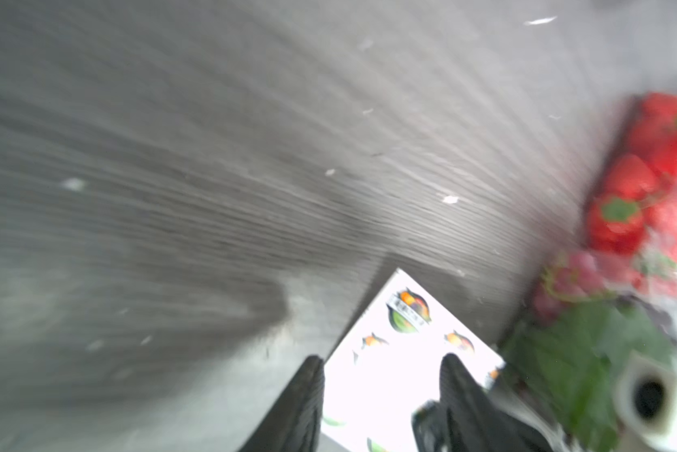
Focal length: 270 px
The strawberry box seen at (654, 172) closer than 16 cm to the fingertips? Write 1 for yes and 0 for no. 0
